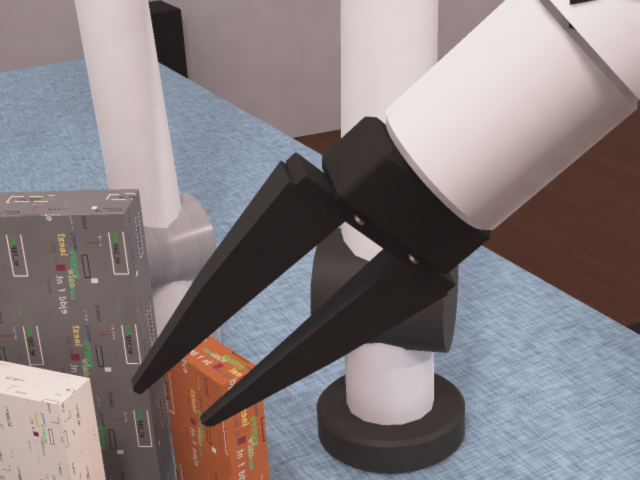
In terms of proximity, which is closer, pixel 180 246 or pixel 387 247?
pixel 387 247

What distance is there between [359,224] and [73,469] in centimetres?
46.4

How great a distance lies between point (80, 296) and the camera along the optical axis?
848mm

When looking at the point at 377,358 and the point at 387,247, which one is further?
the point at 377,358

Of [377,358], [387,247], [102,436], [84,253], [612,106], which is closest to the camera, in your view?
[612,106]

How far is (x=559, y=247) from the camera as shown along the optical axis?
128.32 inches

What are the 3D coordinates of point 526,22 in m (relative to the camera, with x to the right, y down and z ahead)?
(0.072, -0.076, 0.380)

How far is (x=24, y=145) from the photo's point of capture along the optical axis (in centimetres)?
188.9

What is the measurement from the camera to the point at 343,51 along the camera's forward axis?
2.991 feet

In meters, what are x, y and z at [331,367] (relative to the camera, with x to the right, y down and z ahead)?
(0.012, 0.134, 1.151)

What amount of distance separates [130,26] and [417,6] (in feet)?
1.01

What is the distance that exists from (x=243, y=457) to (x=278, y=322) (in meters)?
0.40

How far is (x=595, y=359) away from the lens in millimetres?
1139

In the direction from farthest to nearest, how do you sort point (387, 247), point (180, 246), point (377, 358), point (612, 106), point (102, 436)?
point (180, 246), point (377, 358), point (102, 436), point (387, 247), point (612, 106)

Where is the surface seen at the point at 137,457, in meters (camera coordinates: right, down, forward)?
(-0.152, 0.181, 0.907)

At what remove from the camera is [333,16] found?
165.62 inches

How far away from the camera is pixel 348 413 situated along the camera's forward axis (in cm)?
100.6

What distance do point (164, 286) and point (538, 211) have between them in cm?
254.1

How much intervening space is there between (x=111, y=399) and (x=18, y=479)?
0.10 metres

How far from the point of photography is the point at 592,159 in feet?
12.89

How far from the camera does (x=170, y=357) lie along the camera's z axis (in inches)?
17.54
